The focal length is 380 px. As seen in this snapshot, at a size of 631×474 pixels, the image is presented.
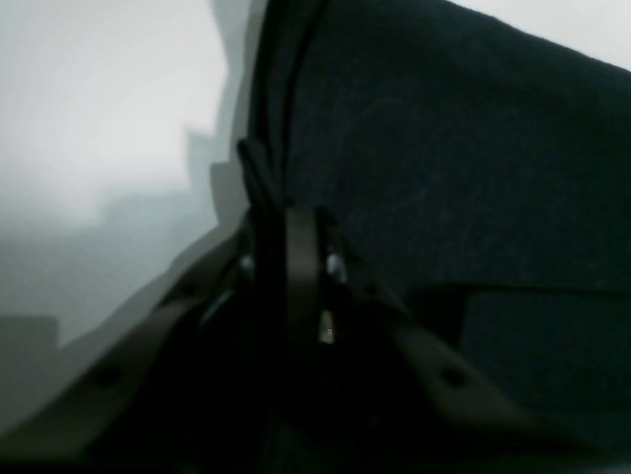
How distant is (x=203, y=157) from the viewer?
0.387ft

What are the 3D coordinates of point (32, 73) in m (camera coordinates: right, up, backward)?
(-0.083, 0.048, -0.105)

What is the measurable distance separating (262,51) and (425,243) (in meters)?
0.08

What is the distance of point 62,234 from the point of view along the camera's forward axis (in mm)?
107

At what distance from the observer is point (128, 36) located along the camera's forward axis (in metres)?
0.11

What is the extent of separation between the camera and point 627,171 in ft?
0.54

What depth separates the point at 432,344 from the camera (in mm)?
72

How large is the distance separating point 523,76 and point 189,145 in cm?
12.5

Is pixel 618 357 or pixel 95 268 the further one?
pixel 618 357

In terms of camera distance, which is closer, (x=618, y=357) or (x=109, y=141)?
(x=109, y=141)

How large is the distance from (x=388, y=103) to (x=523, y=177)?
2.36 inches

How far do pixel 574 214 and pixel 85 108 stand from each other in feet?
0.58

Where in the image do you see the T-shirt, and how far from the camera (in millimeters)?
(494, 154), 143 millimeters

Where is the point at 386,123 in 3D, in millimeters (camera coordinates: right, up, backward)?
(23, 37, -129)

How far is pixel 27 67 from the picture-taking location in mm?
105

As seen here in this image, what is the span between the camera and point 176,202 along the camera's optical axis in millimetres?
115

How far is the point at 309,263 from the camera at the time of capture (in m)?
0.10

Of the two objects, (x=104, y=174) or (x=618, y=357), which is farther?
(x=618, y=357)
